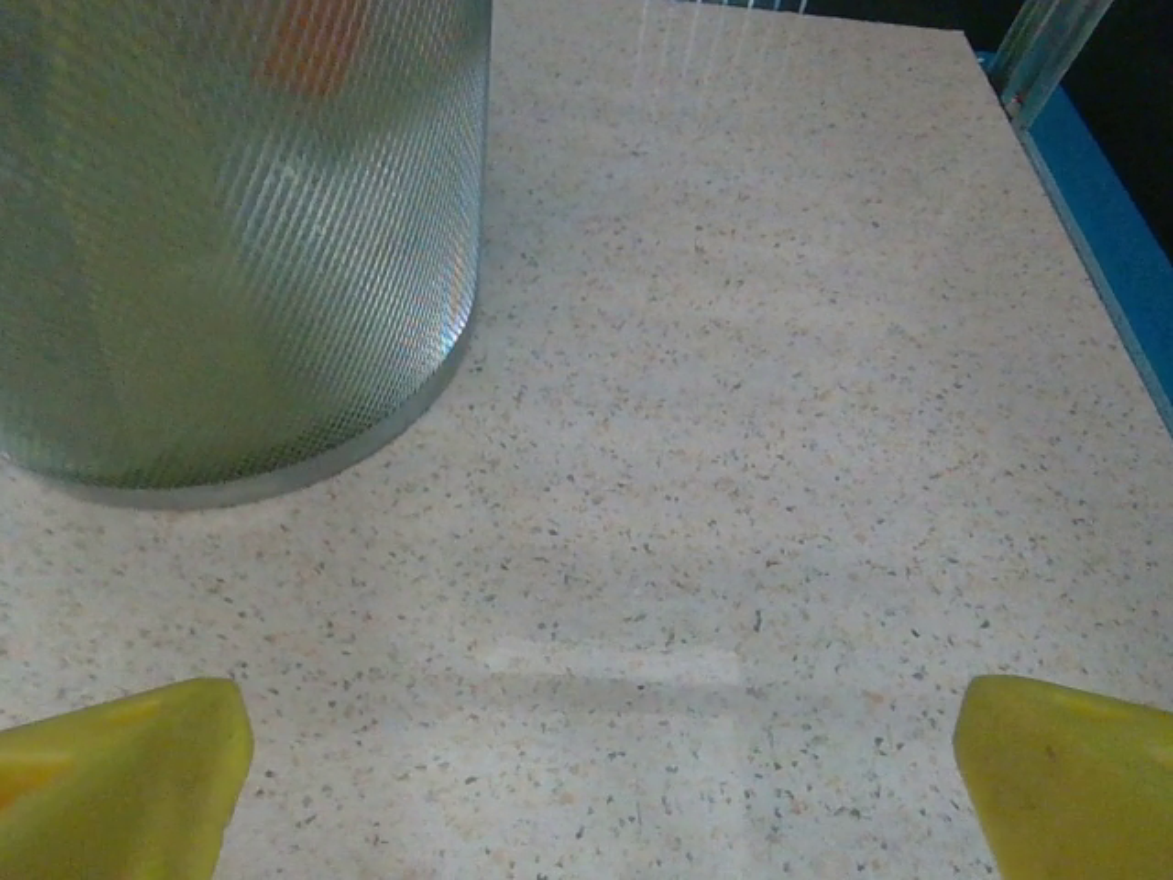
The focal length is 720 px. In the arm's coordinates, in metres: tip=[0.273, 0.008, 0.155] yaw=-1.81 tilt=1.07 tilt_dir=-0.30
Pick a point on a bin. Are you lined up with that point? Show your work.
Bin: at (220, 239)
Going straight down, the gripper lands at: (550, 843)
Error right in the picture ≈ -0.093 m
Error up in the picture ≈ 0.123 m
Picture right, in the arm's axes = (cos(yaw), sin(yaw)) = (cos(-1.81), sin(-1.81)) = (-0.237, -0.972)
Picture up, in the arm's axes = (-sin(yaw), cos(yaw)) = (0.972, -0.237)
Move = error right × picture right + error up × picture up = -0.093 × (-0.237, -0.972) + 0.123 × (0.972, -0.237) = (0.142, 0.061) m
Goal = tip + move = (0.273, 0.008) + (0.142, 0.061) = (0.415, 0.069) m
Length of the move = √(0.142² + 0.061²) = 0.155 m
Lined up (within 0.02 m)? 0.155 ≥ 0.02, so no
